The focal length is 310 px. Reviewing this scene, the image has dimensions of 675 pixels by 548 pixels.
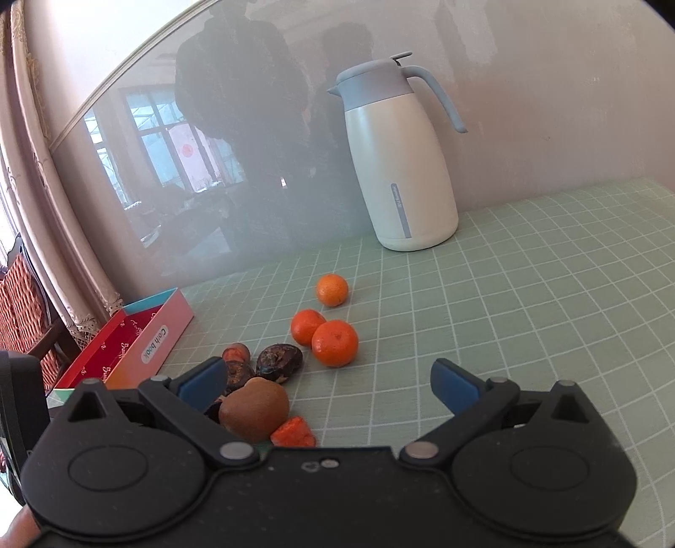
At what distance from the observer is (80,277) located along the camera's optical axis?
0.677 meters

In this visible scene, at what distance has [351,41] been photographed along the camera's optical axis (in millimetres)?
396

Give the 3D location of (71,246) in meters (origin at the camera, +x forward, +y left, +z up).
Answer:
(0.641, 0.715, 0.109)

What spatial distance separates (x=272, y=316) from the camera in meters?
0.419

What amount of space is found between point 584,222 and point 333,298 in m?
0.368

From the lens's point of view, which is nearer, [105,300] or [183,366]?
[183,366]

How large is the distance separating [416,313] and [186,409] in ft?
0.911

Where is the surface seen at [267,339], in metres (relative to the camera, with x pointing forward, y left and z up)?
(0.374, 0.077, -0.066)

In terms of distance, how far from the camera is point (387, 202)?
1.333ft

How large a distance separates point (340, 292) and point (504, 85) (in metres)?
0.433

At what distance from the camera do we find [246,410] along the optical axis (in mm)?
225

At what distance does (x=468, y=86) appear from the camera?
0.396m

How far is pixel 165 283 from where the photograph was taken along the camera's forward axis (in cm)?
73.2

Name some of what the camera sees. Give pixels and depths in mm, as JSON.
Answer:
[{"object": "kiwi", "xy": [253, 409], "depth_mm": 226}, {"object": "carrot chunk", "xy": [293, 432], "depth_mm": 215}]

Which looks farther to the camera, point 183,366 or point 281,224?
point 281,224

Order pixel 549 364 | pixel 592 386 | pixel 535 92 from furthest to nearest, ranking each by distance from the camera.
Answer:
1. pixel 535 92
2. pixel 549 364
3. pixel 592 386

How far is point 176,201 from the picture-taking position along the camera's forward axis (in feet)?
2.001

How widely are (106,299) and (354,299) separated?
73.6cm
